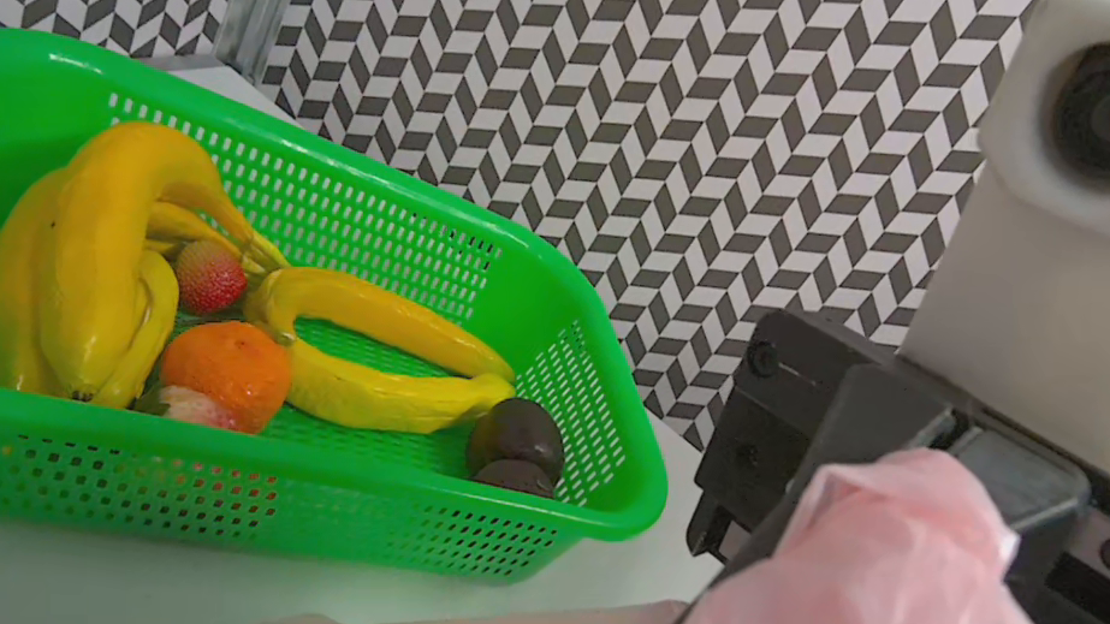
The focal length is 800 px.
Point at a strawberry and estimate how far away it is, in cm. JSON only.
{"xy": [207, 265], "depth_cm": 46.2}
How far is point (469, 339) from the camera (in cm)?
57.0
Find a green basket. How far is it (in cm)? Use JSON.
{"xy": [327, 491], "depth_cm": 36.3}
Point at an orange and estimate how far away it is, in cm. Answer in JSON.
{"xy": [224, 361], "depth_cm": 40.7}
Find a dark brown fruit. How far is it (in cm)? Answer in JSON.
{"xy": [512, 431], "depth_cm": 49.4}
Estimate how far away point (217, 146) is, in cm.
47.6
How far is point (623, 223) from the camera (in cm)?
74.0
